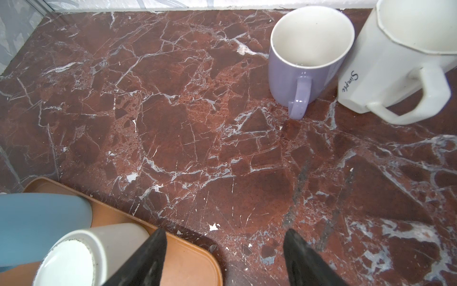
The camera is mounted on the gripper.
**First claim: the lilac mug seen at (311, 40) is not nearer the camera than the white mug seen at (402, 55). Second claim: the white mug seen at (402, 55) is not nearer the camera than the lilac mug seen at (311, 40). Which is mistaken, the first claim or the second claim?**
the second claim

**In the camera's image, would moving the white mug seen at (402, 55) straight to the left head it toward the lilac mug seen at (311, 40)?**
yes

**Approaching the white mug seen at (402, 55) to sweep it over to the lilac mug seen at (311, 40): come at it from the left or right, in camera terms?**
right

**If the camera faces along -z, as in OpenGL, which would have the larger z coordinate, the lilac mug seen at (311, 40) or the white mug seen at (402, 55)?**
the white mug

